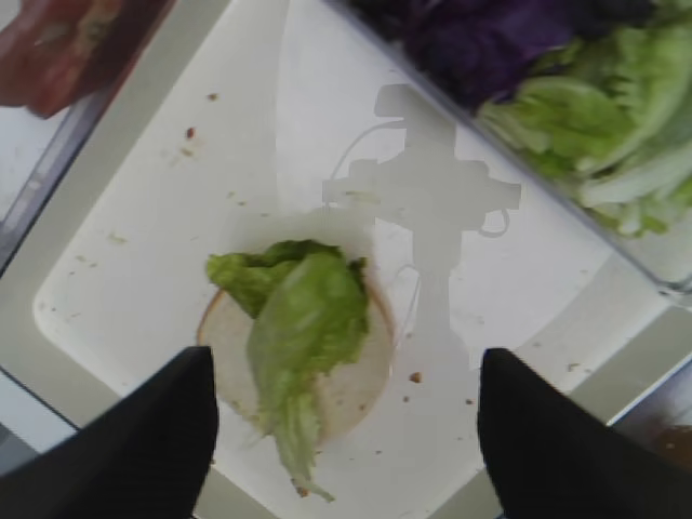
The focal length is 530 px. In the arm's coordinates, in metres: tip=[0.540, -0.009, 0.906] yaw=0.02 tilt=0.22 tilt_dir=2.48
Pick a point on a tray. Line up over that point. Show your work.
Tray: at (495, 269)
Going straight down, the gripper lands at: (393, 247)
Gap right in the image: about 0.047 m
Gap up in the image: about -0.009 m
Image right, in the arm's axes = (cos(yaw), sin(yaw)) = (cos(0.02), sin(0.02)) = (1.000, 0.020)
Image up, in the arm's axes = (-sin(yaw), cos(yaw)) = (-0.020, 1.000)
Move = gap right * image right + gap up * image up = 0.047 * (1.000, 0.020) + (-0.009) * (-0.020, 1.000) = (0.047, -0.008) m
Goal = tip + move = (0.540, -0.009) + (0.047, -0.008) = (0.587, -0.017) m
Distance to move = sqrt(0.047^2 + (-0.008)^2) = 0.048 m
Lined up to begin with (within 0.02 m)? 0.048 >= 0.02, so no
